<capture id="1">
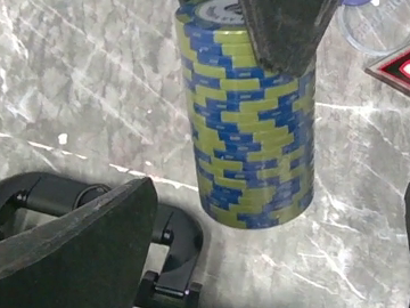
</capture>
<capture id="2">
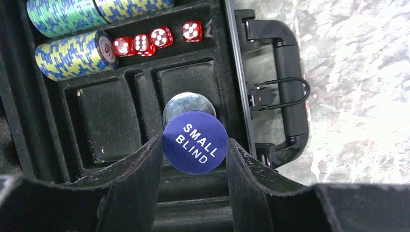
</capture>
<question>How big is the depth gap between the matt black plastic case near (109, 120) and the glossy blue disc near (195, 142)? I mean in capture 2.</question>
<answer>The matt black plastic case near (109, 120) is 9.5 cm farther back.</answer>
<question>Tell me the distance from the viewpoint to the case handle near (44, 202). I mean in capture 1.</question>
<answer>The depth is 32.9 cm.</answer>
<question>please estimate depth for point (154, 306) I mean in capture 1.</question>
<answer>I'd estimate 28.3 cm.</answer>
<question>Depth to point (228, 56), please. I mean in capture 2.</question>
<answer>Depth: 18.4 cm.</answer>
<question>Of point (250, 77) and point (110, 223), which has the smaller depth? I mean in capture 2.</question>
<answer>Point (110, 223).</answer>
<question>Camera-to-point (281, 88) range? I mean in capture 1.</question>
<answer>Looks like 12.9 cm.</answer>
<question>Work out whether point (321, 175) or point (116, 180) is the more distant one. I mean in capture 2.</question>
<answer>It's point (321, 175).</answer>
